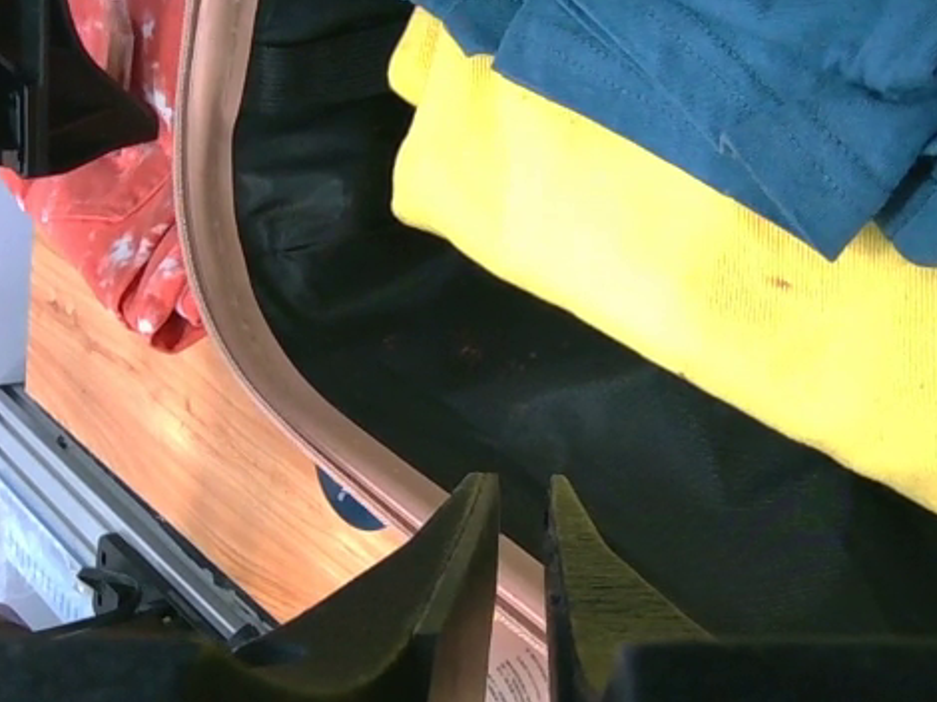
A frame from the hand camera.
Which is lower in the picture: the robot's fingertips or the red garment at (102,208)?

The robot's fingertips

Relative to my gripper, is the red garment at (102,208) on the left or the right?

left

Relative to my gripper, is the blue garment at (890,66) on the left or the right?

right

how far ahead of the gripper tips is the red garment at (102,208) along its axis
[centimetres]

29.1

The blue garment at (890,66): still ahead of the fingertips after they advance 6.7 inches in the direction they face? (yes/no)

No

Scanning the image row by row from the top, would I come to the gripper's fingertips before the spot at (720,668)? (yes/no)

Yes

